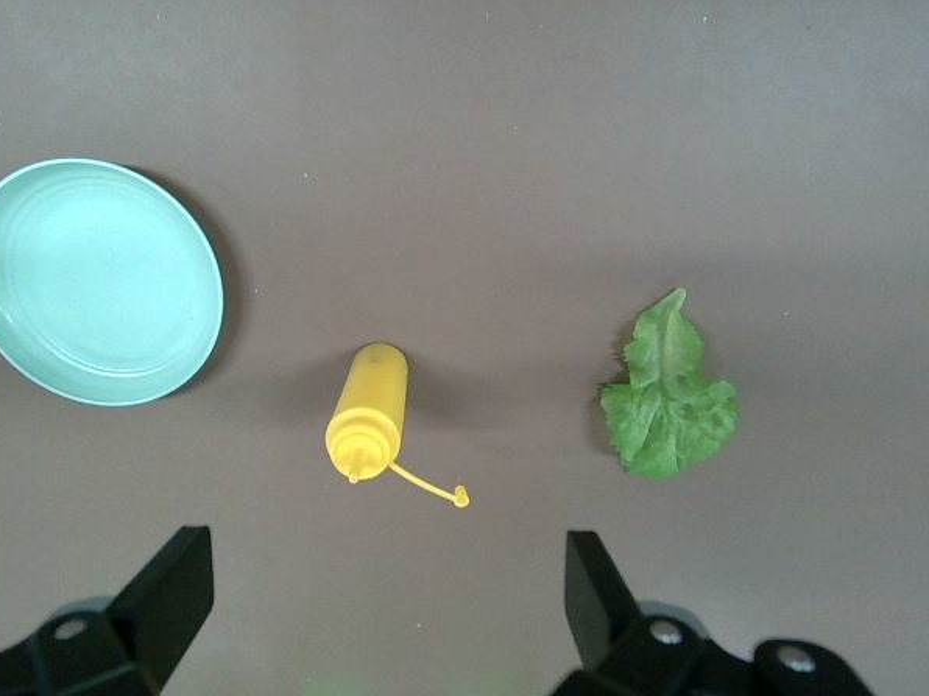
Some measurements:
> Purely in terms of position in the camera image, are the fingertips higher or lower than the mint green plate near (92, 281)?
In the camera image, the fingertips appear lower than the mint green plate near (92, 281).
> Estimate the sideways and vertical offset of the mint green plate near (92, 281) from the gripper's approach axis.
It's 26 cm left and 6 cm up.
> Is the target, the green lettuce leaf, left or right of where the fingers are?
Right, judging by the image.
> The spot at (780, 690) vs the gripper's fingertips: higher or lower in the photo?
In the photo, the spot at (780, 690) appears lower than the gripper's fingertips.
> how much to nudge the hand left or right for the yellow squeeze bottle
3 cm left.
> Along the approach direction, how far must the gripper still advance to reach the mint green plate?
33 cm along the approach axis.
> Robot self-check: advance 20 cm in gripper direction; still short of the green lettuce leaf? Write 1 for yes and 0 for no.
1
